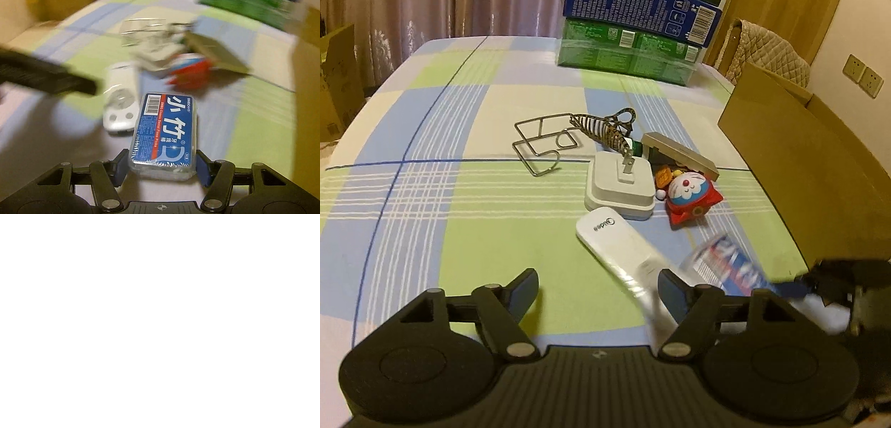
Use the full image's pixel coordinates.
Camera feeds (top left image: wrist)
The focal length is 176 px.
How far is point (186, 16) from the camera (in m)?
0.368
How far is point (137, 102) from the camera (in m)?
0.192
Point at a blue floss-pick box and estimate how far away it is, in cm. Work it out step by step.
Position in the image: (164, 134)
Edge pixels: (133, 133), (196, 139)
Apparent span = √((196 - 133)² + (139 - 133)²) = 63 px
Physical span ≈ 5.0 cm
Distance = focal length × physical span / apparent span = 176 × 5.0 / 63 = 14.0 cm
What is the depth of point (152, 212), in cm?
5.4
